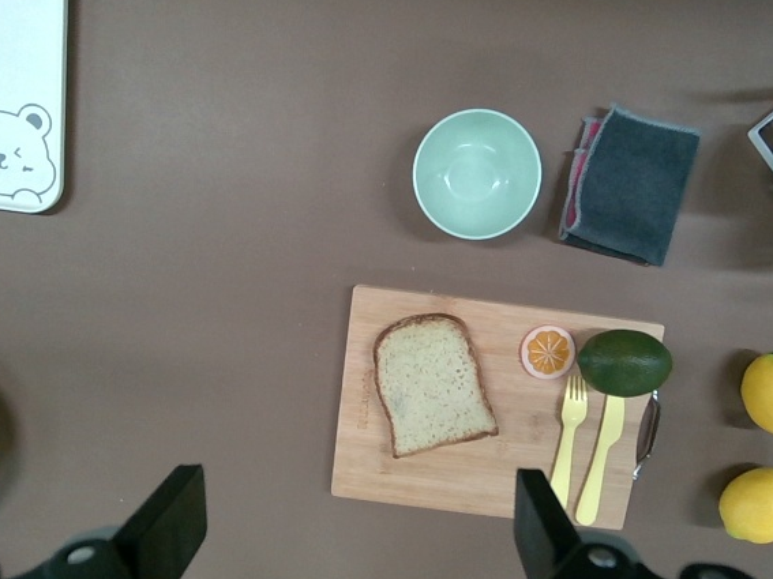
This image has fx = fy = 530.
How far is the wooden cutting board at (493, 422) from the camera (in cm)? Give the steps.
Actual size: about 23.9 cm
Edges: (481, 513), (509, 305)
Size in the image = sqrt((509 - 481)^2 + (513 - 305)^2) = 210 px
Distance = focal length * actual size / size in the image = 530 * 23.9 / 210 = 60.3 cm
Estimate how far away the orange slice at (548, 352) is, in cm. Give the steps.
Actual size: about 5.6 cm
Edges: (521, 352), (574, 352)
Size in the image = 574 - 521 = 53 px
Distance = focal length * actual size / size in the image = 530 * 5.6 / 53 = 56.0 cm
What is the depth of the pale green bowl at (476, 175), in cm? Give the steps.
Actual size: about 12.4 cm
Edges: (477, 109), (477, 239)
Size in the image = 239 - 109 = 130 px
Distance = focal length * actual size / size in the image = 530 * 12.4 / 130 = 50.6 cm
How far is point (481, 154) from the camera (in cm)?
53.3
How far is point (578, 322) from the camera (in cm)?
55.7
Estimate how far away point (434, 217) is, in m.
0.52
